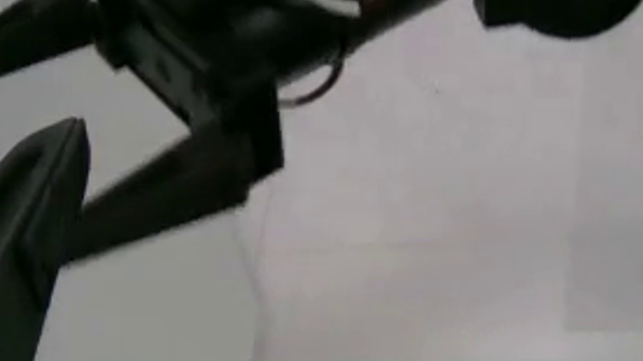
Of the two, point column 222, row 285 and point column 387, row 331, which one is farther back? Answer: Point column 387, row 331
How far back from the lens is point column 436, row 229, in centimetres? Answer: 105.5 centimeters
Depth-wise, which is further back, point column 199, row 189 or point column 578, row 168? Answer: Point column 578, row 168
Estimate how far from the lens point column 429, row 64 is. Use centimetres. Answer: 128.7 centimeters
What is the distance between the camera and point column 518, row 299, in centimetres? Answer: 93.9 centimeters
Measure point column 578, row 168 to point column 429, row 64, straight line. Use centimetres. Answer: 34.2 centimeters
